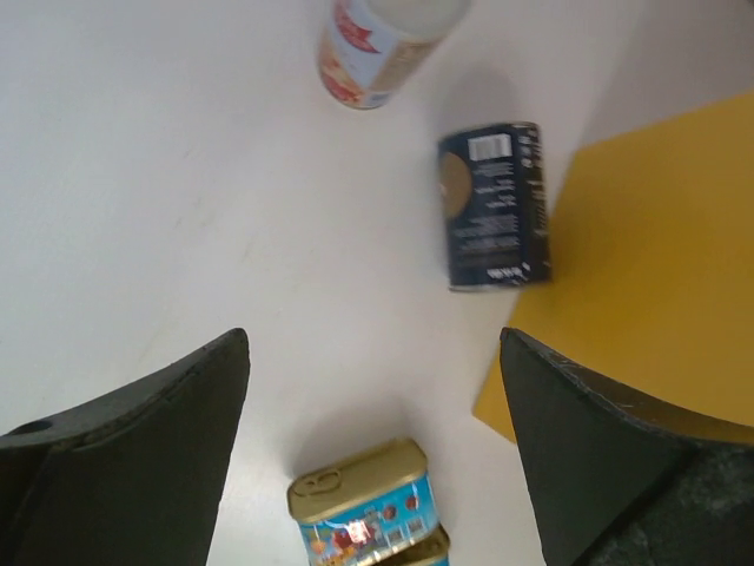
**Question:** What is the longest measurement of the dark can? (in centimetres) Digits only.
**Answer:** 10.4

**Question:** From this photo, how wide is the dark can? (in centimetres) Digits only.
**Answer:** 6.8

**Question:** From where the camera stands, is the white-lidded tube or the tin closer?
**Answer:** white-lidded tube

**Question:** Please tell me the depth of the dark can as seen from the camera. (in centimetres) Digits only.
**Answer:** 29.6

